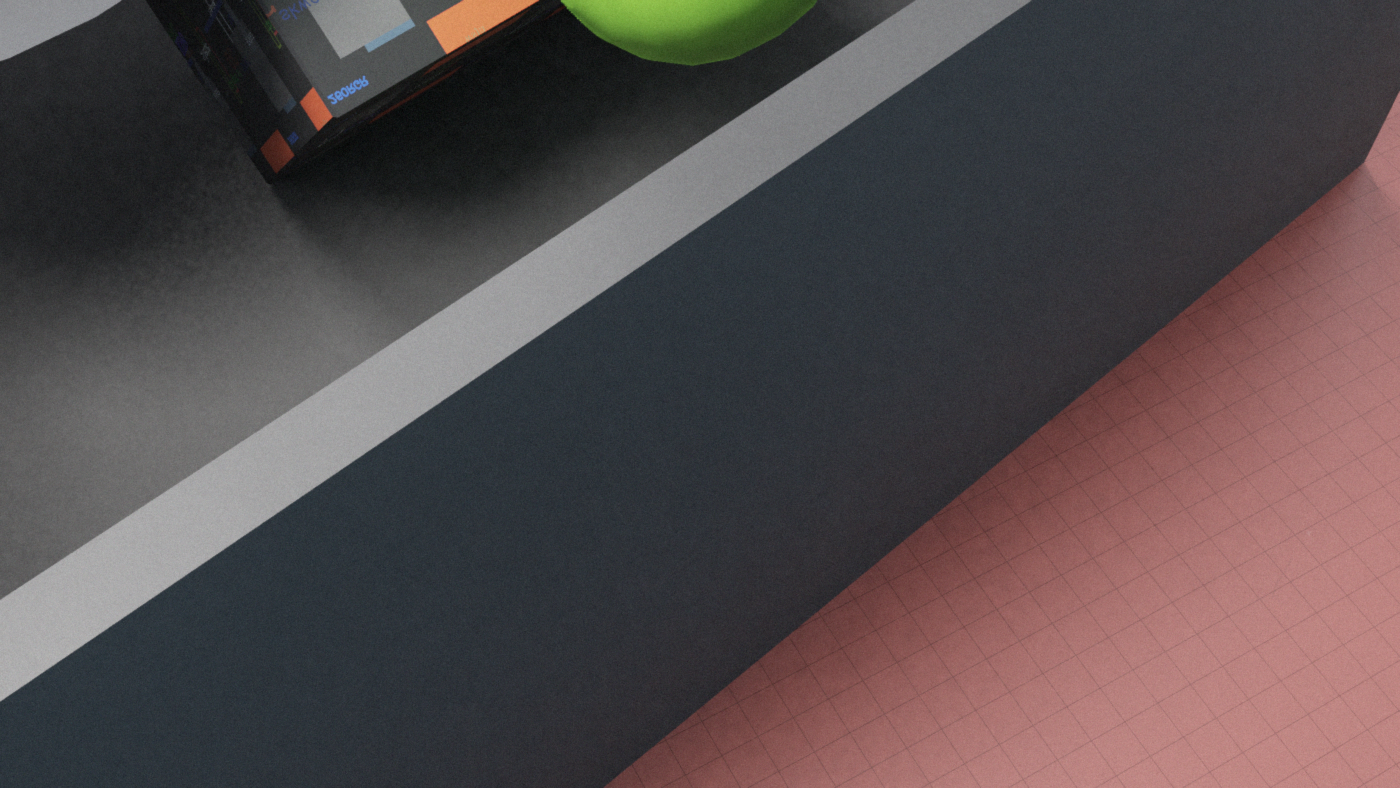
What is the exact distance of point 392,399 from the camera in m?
0.207

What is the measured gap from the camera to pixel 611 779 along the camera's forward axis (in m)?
0.353

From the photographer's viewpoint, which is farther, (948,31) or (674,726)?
(674,726)

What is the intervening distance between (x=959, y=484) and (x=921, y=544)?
0.057 feet

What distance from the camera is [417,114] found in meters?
0.463

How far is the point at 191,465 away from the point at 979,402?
195mm

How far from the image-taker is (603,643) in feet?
0.980

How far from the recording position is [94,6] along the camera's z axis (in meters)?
0.315

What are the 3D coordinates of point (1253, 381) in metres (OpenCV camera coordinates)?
(0.143, -0.003, 0.411)

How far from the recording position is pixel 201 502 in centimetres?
19.9

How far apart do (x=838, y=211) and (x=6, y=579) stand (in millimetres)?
241

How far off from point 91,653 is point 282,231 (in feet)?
0.863

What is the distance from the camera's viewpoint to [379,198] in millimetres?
445

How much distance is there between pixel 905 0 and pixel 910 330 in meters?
0.216

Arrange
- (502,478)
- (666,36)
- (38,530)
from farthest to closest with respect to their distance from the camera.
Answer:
1. (38,530)
2. (666,36)
3. (502,478)

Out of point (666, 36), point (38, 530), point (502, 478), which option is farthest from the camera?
point (38, 530)

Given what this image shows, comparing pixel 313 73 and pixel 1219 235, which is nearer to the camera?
pixel 313 73

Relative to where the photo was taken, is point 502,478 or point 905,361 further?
point 905,361

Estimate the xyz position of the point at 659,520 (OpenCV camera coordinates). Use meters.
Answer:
(-0.007, 0.022, 0.279)

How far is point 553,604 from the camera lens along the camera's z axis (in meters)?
0.272

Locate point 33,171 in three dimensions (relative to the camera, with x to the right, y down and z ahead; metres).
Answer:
(-0.190, -0.063, 0.452)

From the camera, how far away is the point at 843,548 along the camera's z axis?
0.359m

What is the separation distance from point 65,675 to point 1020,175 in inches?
7.17
